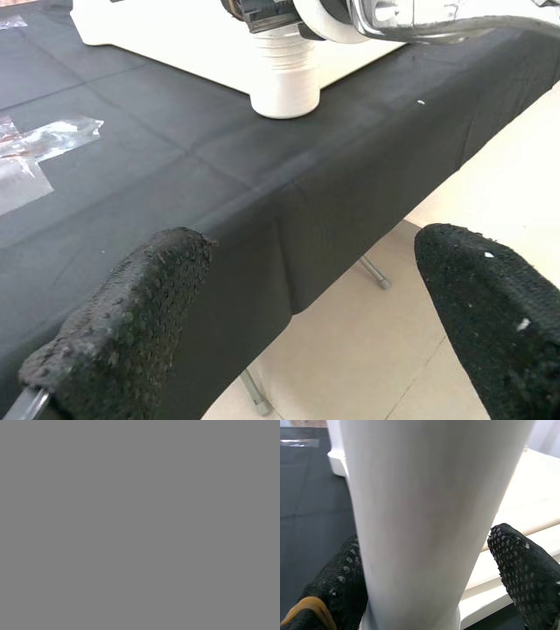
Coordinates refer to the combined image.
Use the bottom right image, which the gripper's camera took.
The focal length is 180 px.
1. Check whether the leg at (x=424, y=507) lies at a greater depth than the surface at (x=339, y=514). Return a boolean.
false
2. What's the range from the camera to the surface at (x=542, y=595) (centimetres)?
5.9 centimetres
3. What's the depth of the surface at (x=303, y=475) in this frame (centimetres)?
33.2 centimetres
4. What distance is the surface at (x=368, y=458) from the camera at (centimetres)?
4.3 centimetres
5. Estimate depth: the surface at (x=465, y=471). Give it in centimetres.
4.2 centimetres
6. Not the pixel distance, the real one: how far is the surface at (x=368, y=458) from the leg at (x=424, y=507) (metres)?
0.018 metres
